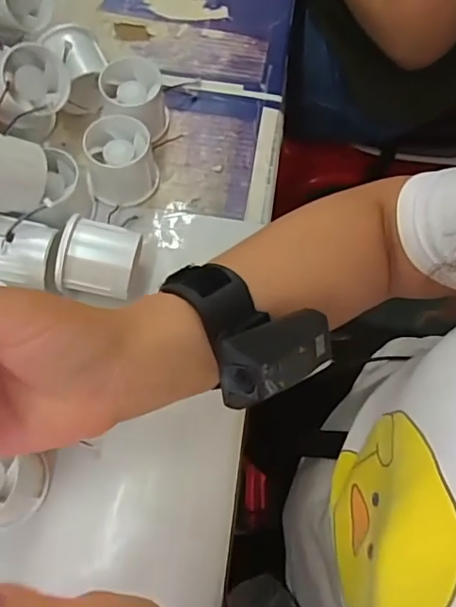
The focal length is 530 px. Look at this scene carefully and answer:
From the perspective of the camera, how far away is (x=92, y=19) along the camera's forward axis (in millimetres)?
506

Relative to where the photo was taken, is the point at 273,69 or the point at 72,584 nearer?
the point at 72,584

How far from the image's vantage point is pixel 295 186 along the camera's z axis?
0.916m

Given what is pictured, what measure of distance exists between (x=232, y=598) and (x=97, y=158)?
12.42 inches

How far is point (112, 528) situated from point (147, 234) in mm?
217

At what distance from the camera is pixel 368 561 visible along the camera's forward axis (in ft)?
0.991

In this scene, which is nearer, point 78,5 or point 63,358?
point 63,358

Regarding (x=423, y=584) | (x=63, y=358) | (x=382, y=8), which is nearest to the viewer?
(x=63, y=358)

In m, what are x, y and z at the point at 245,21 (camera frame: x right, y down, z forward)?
(0.016, -0.282, 0.510)

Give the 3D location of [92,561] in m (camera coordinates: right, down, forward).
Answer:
(-0.086, 0.161, 0.338)

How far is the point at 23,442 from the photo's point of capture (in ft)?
0.786

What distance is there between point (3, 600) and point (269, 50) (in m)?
0.484

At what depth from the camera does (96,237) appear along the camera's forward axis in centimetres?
37.2

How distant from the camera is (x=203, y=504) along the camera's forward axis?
1.173 feet

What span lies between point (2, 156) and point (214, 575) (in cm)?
30.1

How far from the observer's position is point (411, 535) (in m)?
0.253

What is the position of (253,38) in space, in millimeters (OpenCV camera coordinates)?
(24, -261, 504)

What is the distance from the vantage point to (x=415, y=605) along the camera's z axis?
0.786 feet

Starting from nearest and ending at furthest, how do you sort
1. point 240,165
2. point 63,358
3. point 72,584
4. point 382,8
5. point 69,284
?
point 63,358 < point 72,584 < point 69,284 < point 240,165 < point 382,8

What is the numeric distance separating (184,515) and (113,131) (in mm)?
288

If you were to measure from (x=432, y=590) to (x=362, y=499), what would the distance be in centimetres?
9.0

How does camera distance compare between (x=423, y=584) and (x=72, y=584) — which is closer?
(x=423, y=584)

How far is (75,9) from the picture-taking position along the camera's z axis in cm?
51.1
